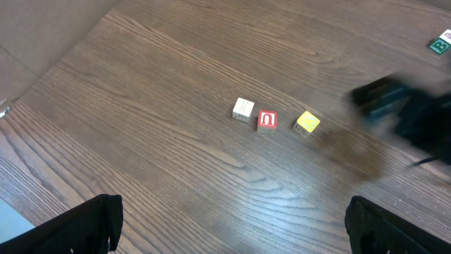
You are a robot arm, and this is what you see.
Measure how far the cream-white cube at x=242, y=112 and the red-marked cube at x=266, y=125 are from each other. About 4.8 cm
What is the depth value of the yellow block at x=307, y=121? About 38.6 cm
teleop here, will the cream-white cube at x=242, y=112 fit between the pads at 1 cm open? Nope
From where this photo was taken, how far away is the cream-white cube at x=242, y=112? About 39.6 cm
